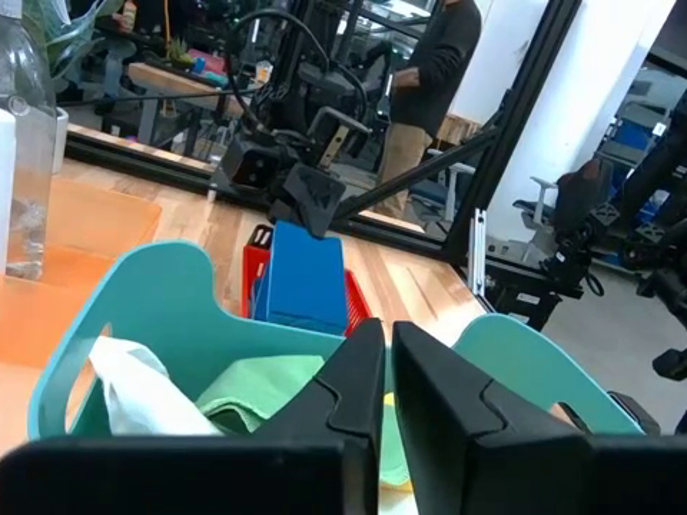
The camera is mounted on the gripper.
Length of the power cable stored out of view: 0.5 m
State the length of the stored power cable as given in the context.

The stored power cable is 0.5 m long.

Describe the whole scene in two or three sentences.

A dark gripper reaches over a teal bin holding white and green cloths, with a red basket and a blue object just behind it on a light wooden surface. Robotic equipment and a dark metal frame stand around the workspace. A person in a dark top and tan trousers is standing in the background.

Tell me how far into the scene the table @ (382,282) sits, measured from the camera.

64.4 cm

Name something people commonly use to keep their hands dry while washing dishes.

Rubber gloves

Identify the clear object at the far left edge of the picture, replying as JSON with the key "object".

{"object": "bottle"}

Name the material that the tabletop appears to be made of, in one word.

Wood

